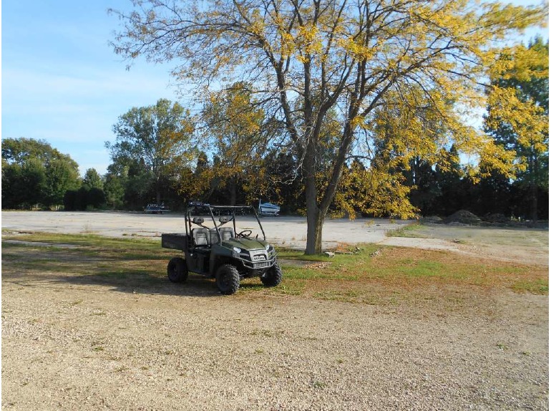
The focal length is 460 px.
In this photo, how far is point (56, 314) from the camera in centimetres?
699

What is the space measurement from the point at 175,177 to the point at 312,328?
10334 mm

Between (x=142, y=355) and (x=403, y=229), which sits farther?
(x=403, y=229)

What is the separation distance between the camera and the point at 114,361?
4902 millimetres

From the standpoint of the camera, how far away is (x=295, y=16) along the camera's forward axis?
1388 cm

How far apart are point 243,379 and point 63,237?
828 inches

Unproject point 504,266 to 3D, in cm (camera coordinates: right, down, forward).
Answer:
(733, 196, 1461)

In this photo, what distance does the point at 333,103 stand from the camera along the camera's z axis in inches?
550

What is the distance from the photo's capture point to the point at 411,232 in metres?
30.5

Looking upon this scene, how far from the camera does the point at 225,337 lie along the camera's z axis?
591 cm

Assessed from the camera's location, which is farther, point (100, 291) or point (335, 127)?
point (335, 127)

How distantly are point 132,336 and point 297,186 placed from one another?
14.4 meters

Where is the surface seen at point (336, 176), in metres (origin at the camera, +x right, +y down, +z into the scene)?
(2.05, -0.97, 15.27)

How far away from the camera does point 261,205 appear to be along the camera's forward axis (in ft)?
169

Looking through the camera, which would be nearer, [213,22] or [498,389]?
[498,389]

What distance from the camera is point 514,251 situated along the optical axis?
2008 cm

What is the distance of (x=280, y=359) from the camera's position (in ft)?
16.5

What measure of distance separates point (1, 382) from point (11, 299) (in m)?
4.46

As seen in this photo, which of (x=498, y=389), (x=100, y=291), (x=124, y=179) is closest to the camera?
(x=498, y=389)

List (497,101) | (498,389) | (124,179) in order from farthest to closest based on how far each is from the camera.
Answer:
(124,179) > (497,101) > (498,389)

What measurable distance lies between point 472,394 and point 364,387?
968mm

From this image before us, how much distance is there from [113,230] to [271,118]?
17.2m

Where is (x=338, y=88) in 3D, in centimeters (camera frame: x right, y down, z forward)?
(188, -350, 1366)
